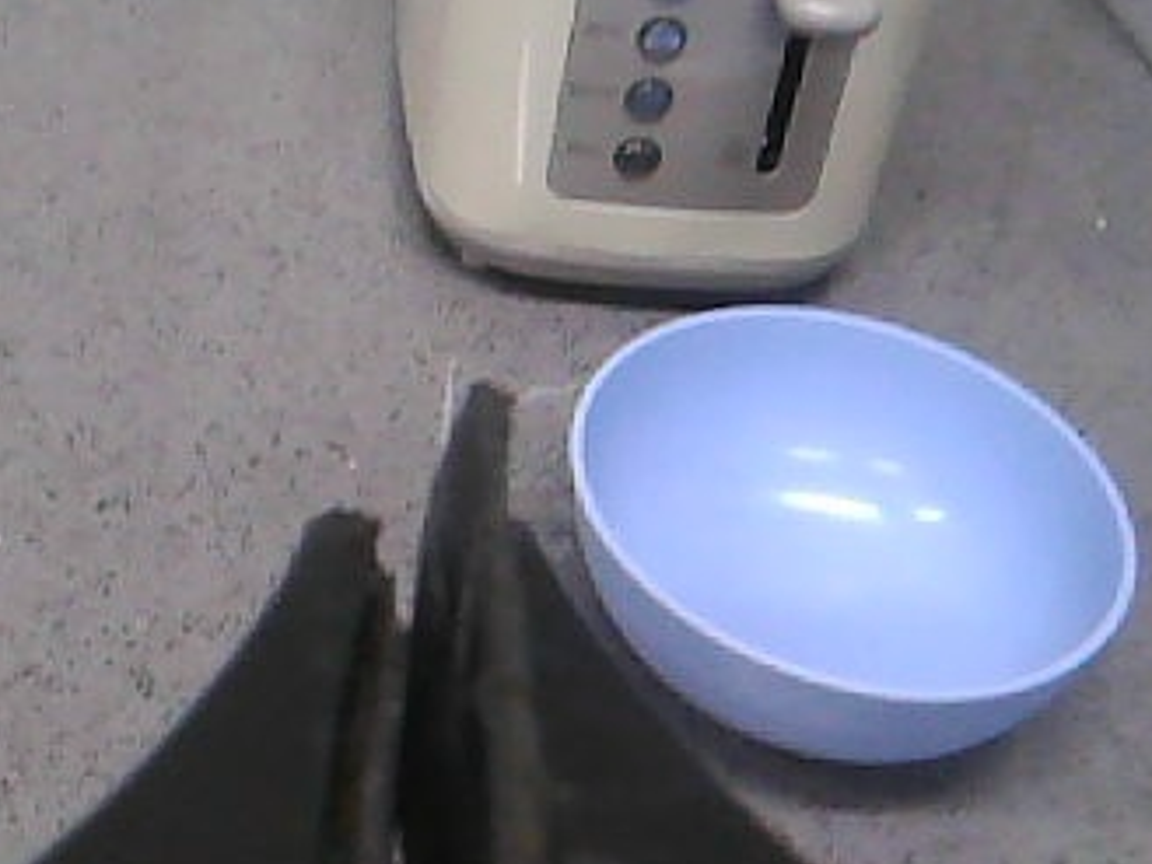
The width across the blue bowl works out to 13 cm.
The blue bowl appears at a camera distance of 46 cm.
